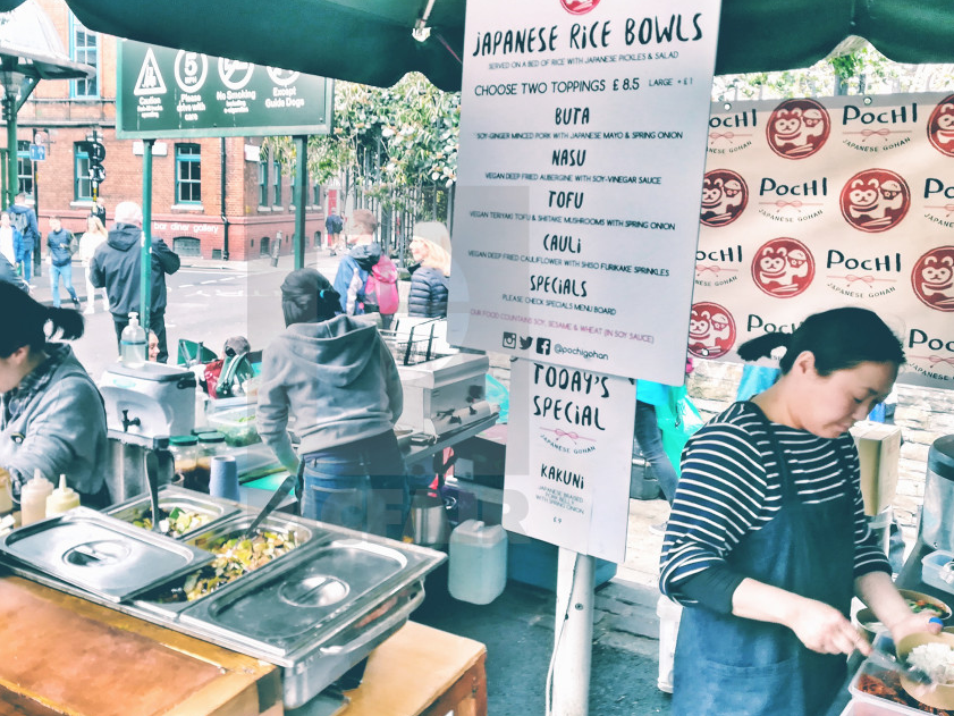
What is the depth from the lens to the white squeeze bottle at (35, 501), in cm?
247.3
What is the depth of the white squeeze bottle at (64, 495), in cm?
240.8
